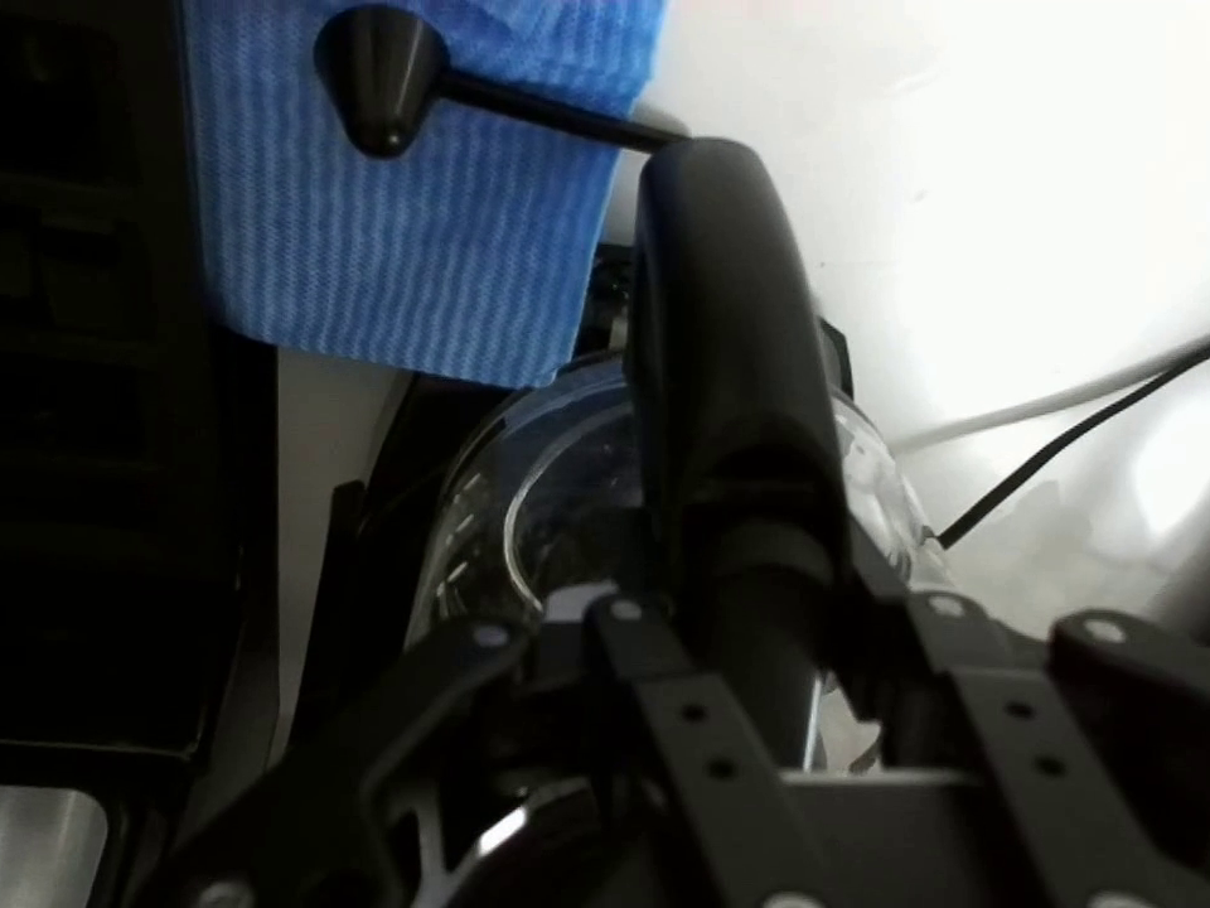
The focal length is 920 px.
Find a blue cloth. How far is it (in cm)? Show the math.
Position in the image: (397, 266)
Endpoints: (198, 194), (608, 194)
Span in pixels = 608 - 198 = 410 px
True span ≈ 11.8 cm
Depth = focal length · true span / span in pixels = 920 · 11.8 / 410 = 26.5 cm
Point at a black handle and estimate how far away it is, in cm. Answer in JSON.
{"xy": [731, 303], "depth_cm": 16.5}
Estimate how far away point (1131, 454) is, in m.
0.376
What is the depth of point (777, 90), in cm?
27.2
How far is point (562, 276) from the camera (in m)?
0.280
